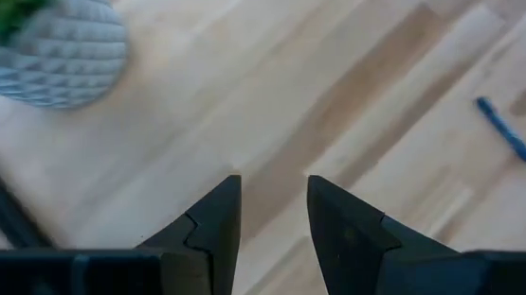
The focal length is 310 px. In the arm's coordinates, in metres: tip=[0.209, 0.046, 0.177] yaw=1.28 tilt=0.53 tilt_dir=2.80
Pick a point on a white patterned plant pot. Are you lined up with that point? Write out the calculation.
White patterned plant pot: pixel (56, 69)
Spot straight below the gripper: (256, 193)
Error right in the picture ≈ -0.156 m
Error up in the picture ≈ 0.091 m
Picture right, in the arm's axes = (cos(yaw), sin(yaw)) = (cos(1.28), sin(1.28)) = (0.287, 0.958)
Picture up, in the arm's axes = (-sin(yaw), cos(yaw)) = (-0.958, 0.287)
Move = error right × picture right + error up × picture up = -0.156 × (0.287, 0.958) + 0.091 × (-0.958, 0.287) = (-0.132, -0.123) m
New position = tip + move = (0.209, 0.046) + (-0.132, -0.123) = (0.077, -0.077) m
Distance to move = √((-0.132)² + (-0.123)²) = 0.180 m
Lined up (within 0.02 m)? 0.180 ≥ 0.02, so no
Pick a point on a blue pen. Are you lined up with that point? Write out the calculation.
Blue pen: pixel (486, 107)
Spot straight below the gripper: (256, 193)
Error right in the picture ≈ 0.242 m
Error up in the picture ≈ 0.089 m
Picture right, in the arm's axes = (cos(yaw), sin(yaw)) = (cos(1.28), sin(1.28)) = (0.287, 0.958)
Picture up, in the arm's axes = (-sin(yaw), cos(yaw)) = (-0.958, 0.287)
Move = error right × picture right + error up × picture up = 0.242 × (0.287, 0.958) + 0.089 × (-0.958, 0.287) = (-0.016, 0.257) m
New position = tip + move = (0.209, 0.046) + (-0.016, 0.257) = (0.193, 0.303) m
Distance to move = √((-0.016)² + 0.257²) = 0.257 m
Lined up (within 0.02 m)? 0.257 ≥ 0.02, so no
